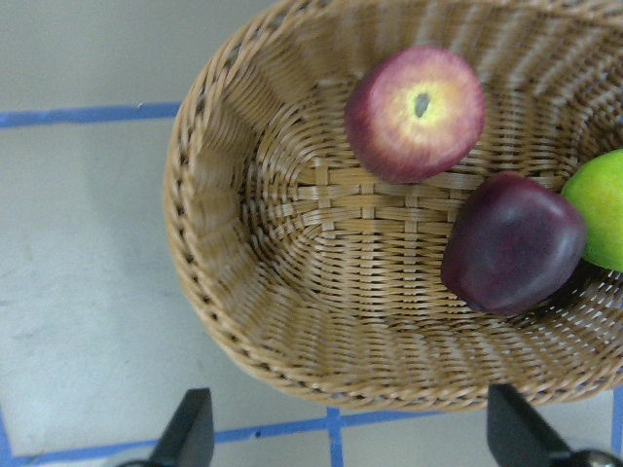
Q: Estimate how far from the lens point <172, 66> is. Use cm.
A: 28.5 centimeters
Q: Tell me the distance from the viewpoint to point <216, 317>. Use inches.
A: 9.7 inches
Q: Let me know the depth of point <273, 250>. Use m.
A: 0.302 meters
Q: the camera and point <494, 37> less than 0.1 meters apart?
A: nope
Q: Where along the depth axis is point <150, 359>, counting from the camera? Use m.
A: 0.314 meters
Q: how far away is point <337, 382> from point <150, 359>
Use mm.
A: 139 millimeters
